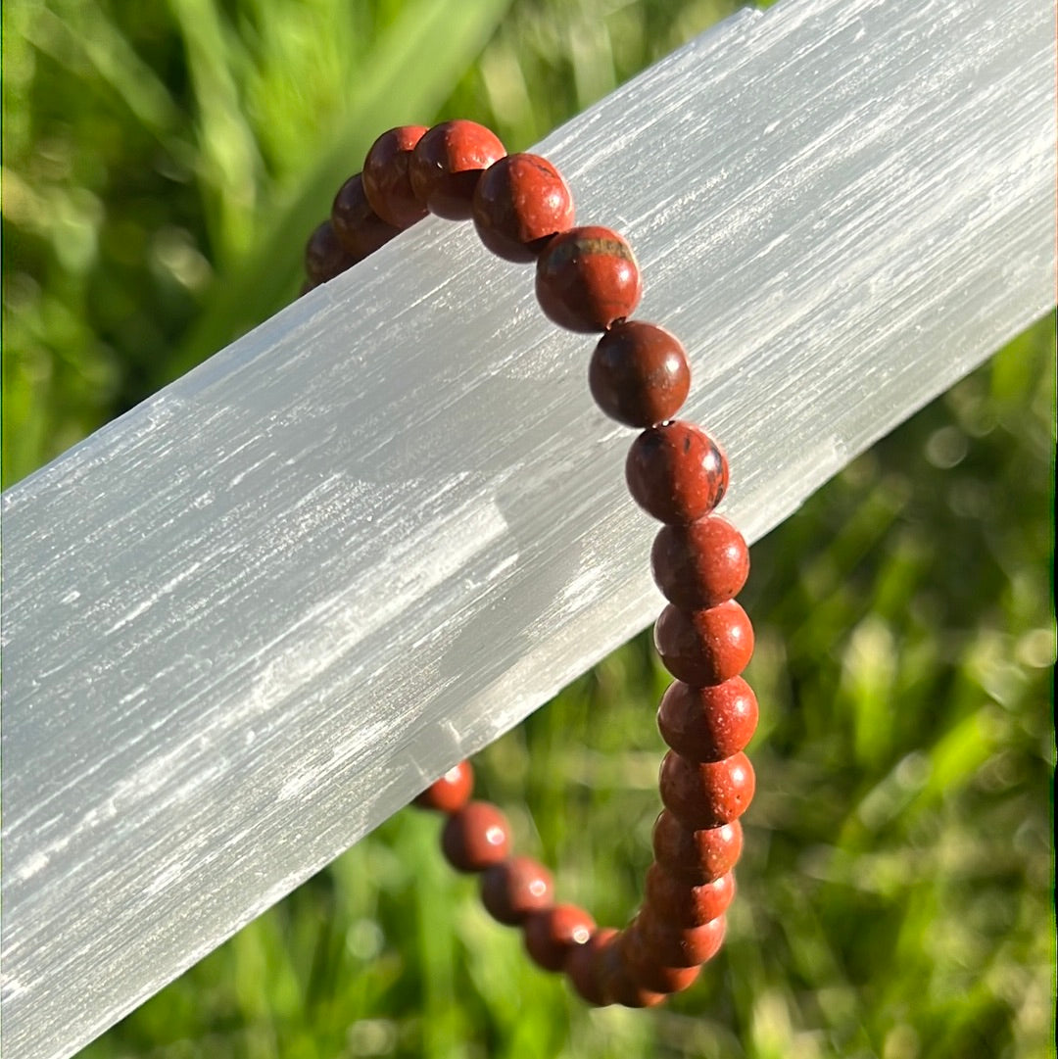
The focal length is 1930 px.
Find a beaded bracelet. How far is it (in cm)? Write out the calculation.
Pixel: (680, 559)
Opposite edges: (483, 127), (687, 985)
Apparent size = sqrt((687 - 483)^2 + (985 - 127)^2) = 882 px
Physical size ≈ 7.0 cm
Depth = focal length * physical size / apparent size = 1930 * 7.0 / 882 = 15.3 cm
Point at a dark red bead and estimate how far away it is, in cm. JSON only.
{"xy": [676, 472], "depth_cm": 14.6}
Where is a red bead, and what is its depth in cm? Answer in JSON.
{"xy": [521, 207], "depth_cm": 14.5}
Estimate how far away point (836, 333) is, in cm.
16.4
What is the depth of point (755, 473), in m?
0.167
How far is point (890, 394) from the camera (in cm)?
17.1
